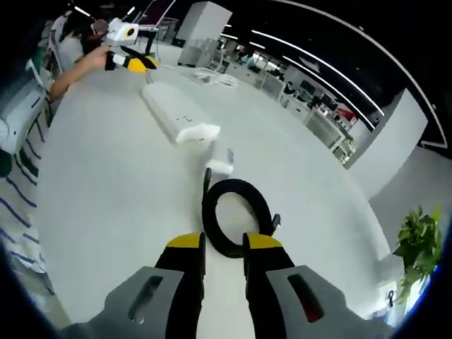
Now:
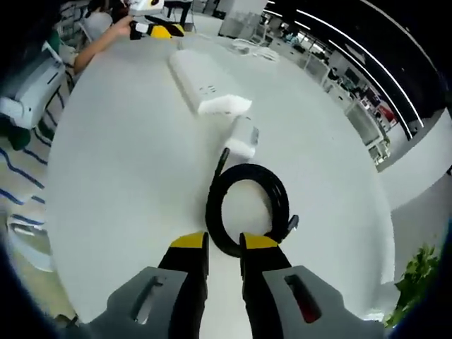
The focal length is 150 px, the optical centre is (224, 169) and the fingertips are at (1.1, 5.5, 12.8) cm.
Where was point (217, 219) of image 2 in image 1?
[214, 225]
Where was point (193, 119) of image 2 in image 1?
[172, 147]
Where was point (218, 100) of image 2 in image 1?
[192, 129]
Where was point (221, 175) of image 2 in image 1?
[208, 191]
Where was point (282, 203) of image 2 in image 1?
[264, 207]
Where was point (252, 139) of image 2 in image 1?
[229, 158]
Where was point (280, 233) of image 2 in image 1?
[267, 231]
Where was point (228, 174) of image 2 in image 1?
[214, 190]
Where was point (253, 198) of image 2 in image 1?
[238, 207]
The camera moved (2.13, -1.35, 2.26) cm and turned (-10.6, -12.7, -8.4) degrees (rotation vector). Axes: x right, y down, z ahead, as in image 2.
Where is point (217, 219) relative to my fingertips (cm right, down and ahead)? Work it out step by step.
Match in image 1: (214, 225)
Lens distortion: small
Corrected for the turn = (214, 225) rotated by (10.6, 12.7, 8.4) degrees = (241, 196)
Disparity in x = 241 - 217 = 24 px
Pixels from centre = 241 - 224 = 17 px
Depth = (focal length * move right - pixels from centre * move ahead) / disparity = (150 * 2.13 - 17 * 2.26) / 24 = (319.5 - 38.42) / 24 = 281.08 / 24 = 11.7 cm
Right of the camera ~ -0.6 cm
Down from the camera ~ 4.1 cm
From the fingertips = (right, down, depth) - fingertips = (-0.6, 4.1, 11.7) - (1.1, 5.5, 12.8) = (-1.7, -1.4, -1.1) cm
Between the fingers? maybe
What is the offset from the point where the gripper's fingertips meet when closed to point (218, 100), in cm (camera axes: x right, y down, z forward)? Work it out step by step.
Match in image 1: (192, 129)
Lens distortion: small
Corrected for the turn = (192, 129) rotated by (10.6, 12.7, 8.4) degrees = (233, 96)
Disparity in x = 233 - 218 = 15 px
Pixels from centre = 233 - 224 = 9 px
Depth = (focal length * move right - pixels from centre * move ahead) / disparity = (150 * 2.13 - 9 * 2.26) / 15 = (319.5 - 20.34) / 15 = 299.16 / 15 = 19.9 cm
Right of the camera ~ -0.9 cm
Down from the camera ~ -9.9 cm
From the fingertips = (right, down, depth) - fingertips = (-0.9, -9.9, 19.9) - (1.1, 5.5, 12.8) = (-2.0, -15.4, 7.1) cm
Between the fingers? no
